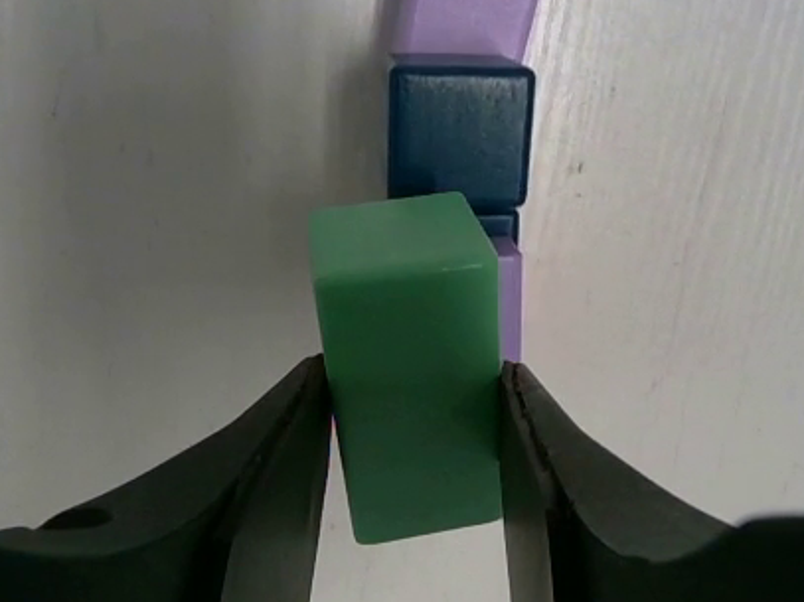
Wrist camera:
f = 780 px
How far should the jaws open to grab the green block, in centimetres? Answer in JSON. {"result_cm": 2.9}
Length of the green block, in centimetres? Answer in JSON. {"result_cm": 6.2}
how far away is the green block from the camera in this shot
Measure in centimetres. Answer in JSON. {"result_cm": 12.3}
